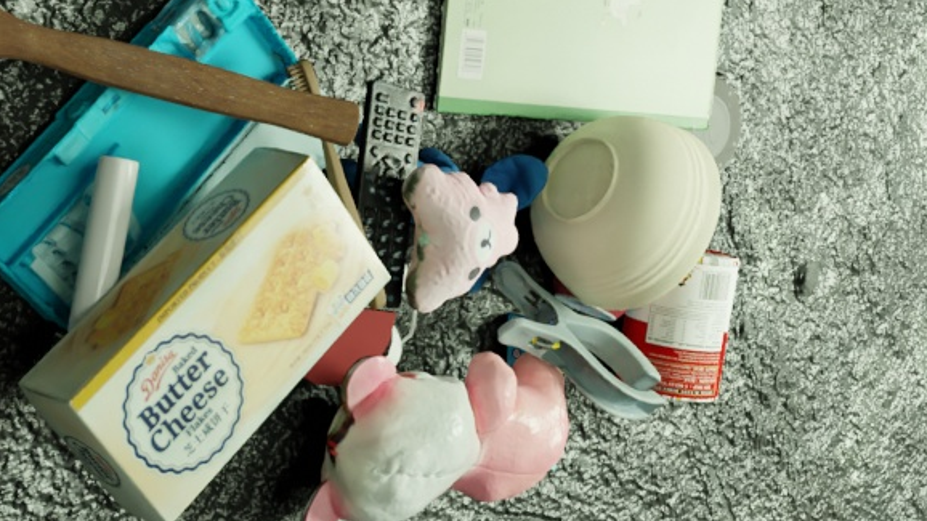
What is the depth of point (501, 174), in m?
1.007
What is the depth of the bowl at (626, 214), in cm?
108.2
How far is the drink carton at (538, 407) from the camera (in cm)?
114.2
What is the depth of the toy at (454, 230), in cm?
98.2
